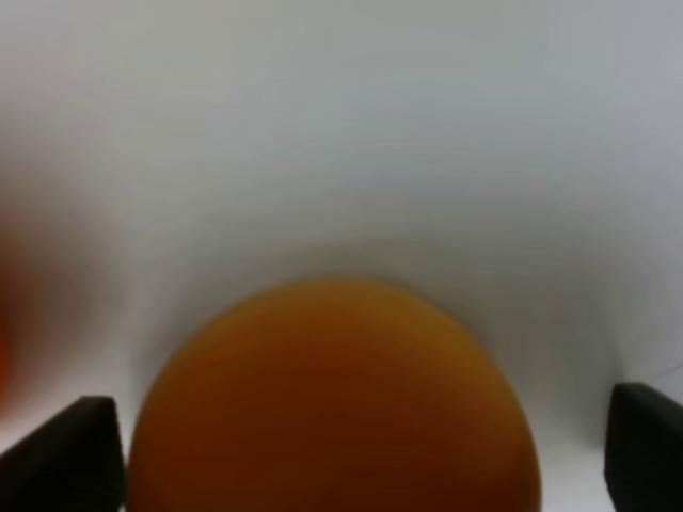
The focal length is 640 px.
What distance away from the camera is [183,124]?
0.119 meters

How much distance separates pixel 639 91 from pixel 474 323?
0.050 m

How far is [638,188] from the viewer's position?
11.6 cm

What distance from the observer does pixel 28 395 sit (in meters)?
0.136

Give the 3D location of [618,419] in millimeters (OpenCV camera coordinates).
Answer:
(49, 28, 115)

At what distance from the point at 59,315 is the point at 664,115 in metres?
0.120

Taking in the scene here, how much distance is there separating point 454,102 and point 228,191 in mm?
44

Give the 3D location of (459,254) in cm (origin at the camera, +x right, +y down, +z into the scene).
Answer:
(2.2, -0.1, 12.1)

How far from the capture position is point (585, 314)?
123 millimetres

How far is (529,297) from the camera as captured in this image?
0.123m

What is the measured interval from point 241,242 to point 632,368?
0.259 ft

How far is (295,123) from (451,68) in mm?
29

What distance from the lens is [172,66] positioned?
11.6 cm

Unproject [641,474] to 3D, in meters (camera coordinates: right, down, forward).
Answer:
(0.050, 0.035, 0.107)

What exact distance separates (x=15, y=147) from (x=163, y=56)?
0.111ft

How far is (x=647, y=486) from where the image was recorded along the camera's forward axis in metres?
0.106

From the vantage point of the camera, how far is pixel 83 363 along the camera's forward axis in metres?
0.133

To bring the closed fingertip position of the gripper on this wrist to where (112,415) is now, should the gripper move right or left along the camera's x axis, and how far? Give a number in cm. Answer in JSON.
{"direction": "left", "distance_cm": 4.5}

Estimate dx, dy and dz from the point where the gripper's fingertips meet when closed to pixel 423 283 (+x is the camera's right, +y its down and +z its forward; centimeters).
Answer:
(1.1, -2.6, 0.4)

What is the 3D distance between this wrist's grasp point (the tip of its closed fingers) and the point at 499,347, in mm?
30

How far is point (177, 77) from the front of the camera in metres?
0.117
